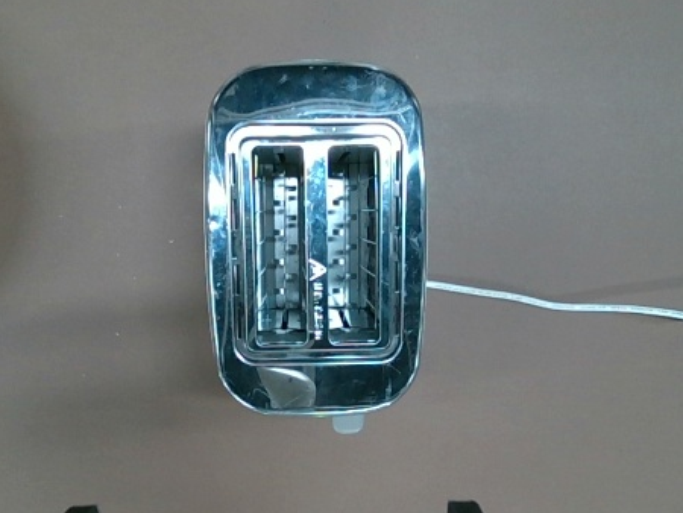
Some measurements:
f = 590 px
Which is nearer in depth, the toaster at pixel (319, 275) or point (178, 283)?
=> toaster at pixel (319, 275)
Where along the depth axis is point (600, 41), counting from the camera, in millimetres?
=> 598
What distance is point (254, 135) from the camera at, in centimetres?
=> 40.4
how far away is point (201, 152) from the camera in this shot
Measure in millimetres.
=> 576
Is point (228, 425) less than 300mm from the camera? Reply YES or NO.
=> NO
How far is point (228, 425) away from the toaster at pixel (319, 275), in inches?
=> 10.4
